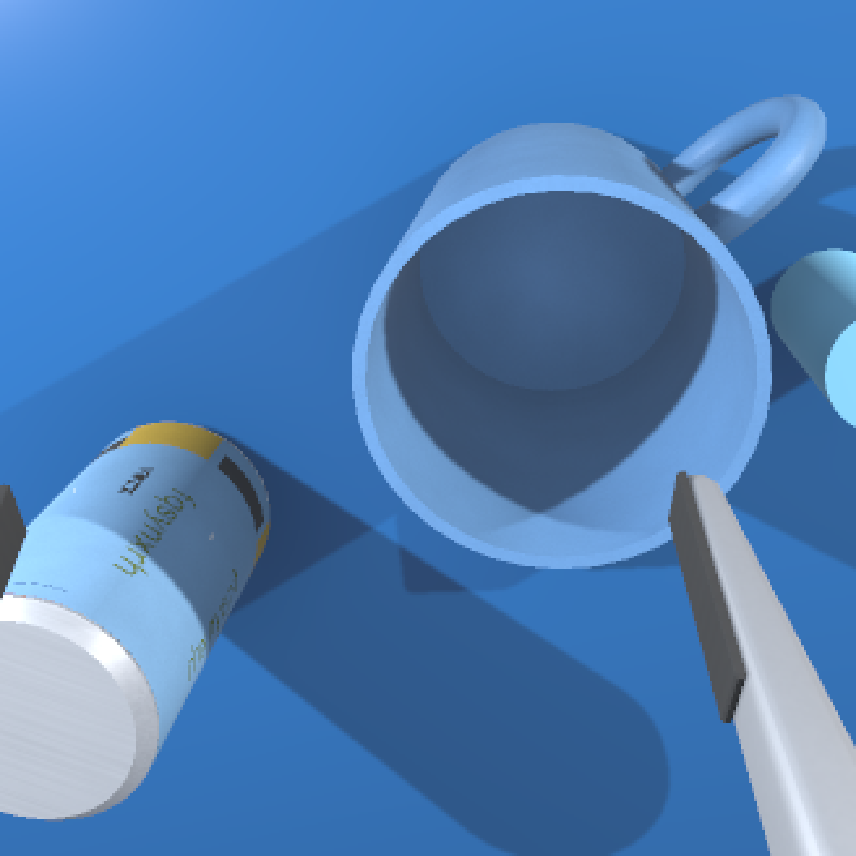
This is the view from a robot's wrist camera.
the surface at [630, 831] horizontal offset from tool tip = Right 90 mm.
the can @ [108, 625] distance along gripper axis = 67 mm.
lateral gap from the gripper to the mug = Right 61 mm.
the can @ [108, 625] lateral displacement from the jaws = Left 66 mm.
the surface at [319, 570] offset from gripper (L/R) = Left 26 mm.
